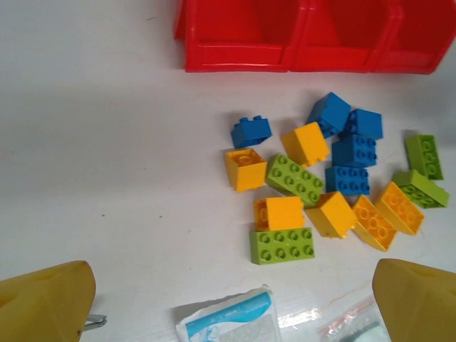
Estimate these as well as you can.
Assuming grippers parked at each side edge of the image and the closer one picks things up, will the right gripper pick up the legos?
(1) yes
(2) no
(1)

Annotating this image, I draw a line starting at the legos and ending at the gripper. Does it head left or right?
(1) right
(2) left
(2)

